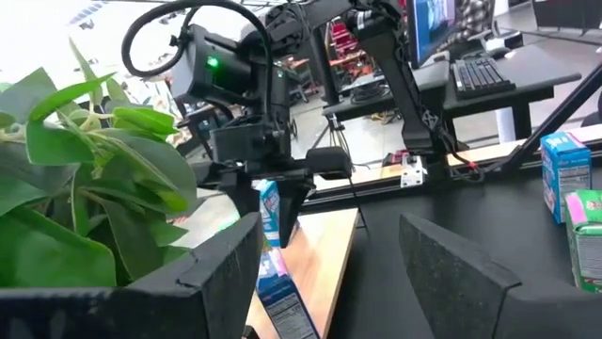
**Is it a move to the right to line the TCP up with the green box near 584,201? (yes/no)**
yes

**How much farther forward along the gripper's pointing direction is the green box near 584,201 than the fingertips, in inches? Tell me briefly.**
Approximately 8.0 inches.

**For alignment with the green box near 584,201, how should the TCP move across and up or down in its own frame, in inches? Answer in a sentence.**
Go 11.7 inches to the right and 3.4 inches down.

